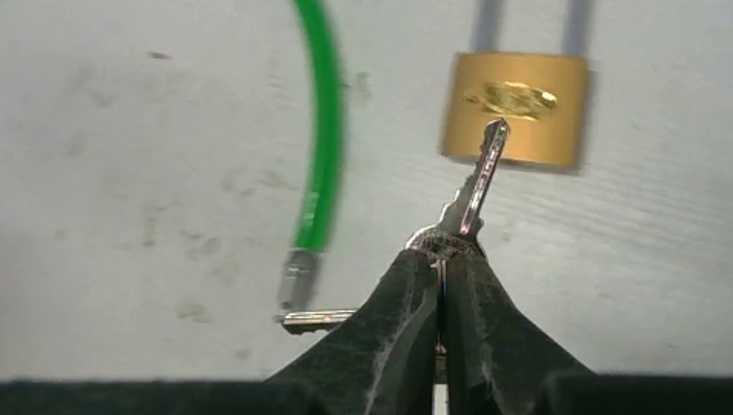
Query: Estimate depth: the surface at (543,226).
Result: Estimated at 0.268 m.
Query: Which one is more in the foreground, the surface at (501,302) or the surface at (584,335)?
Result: The closer one is the surface at (501,302).
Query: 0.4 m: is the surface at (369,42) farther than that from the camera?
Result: nope
